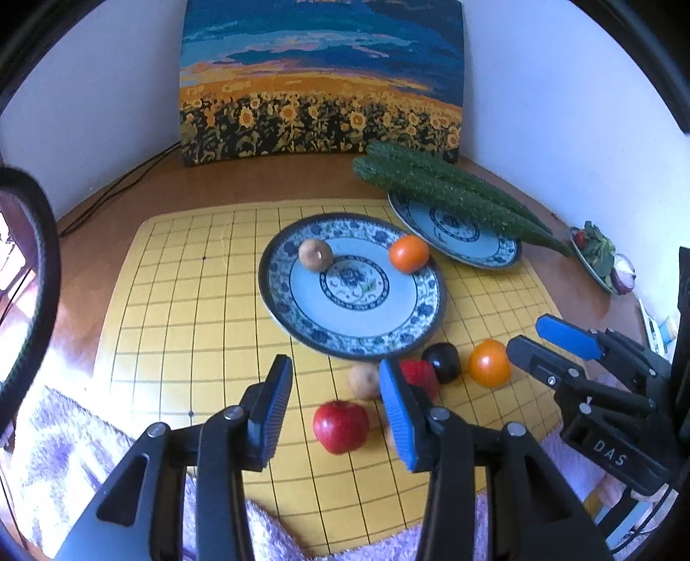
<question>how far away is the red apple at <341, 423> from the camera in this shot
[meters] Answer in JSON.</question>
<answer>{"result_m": 0.121}</answer>
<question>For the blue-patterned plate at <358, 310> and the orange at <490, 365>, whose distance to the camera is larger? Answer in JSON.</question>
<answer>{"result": "blue-patterned plate"}</answer>
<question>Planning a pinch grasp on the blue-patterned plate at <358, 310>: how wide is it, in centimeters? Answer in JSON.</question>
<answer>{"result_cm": 14.5}</answer>
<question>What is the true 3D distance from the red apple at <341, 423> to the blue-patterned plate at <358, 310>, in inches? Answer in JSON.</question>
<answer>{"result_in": 3.6}</answer>
